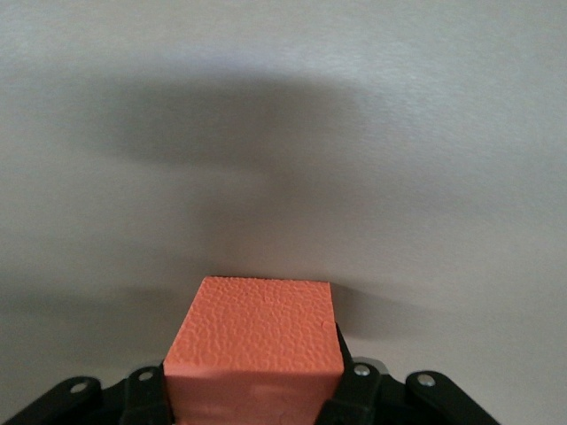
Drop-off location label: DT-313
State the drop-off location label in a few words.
DT-313

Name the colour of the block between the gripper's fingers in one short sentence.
The block is orange-red.

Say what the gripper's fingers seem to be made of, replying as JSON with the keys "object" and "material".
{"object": "gripper fingers", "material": "probably plastic"}

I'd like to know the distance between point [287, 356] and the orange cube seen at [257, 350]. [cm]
The segment joining point [287, 356] and the orange cube seen at [257, 350] has a length of 1.1 centimeters.

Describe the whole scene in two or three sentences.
A block with a textured top face sits between two black gripper fingers at the bottom of the view. Behind it is a plain, pale greyish surface with soft, blurry shadows across it. Nothing else is in view.

